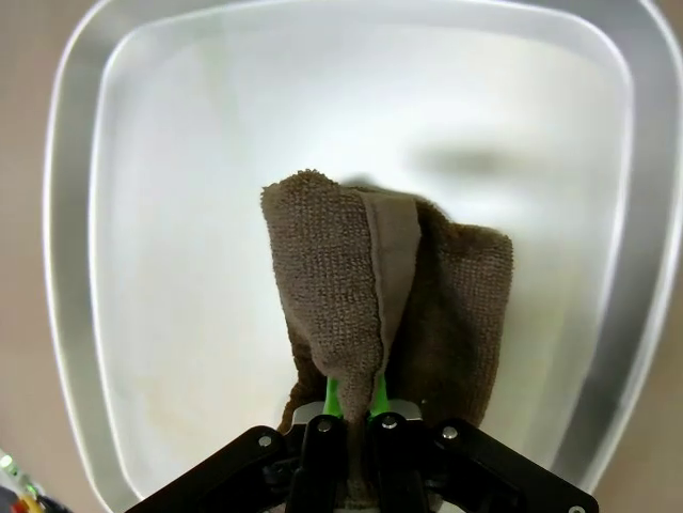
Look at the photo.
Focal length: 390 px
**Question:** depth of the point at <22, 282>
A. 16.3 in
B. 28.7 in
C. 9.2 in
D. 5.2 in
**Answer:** C

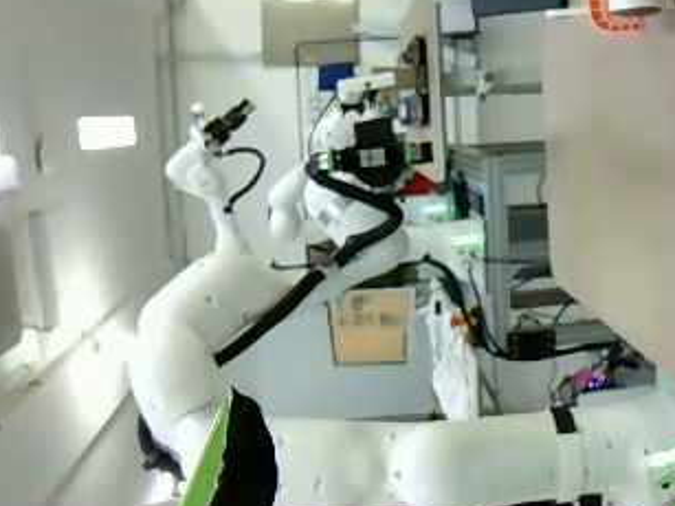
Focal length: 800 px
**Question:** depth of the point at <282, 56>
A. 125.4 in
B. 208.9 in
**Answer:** B

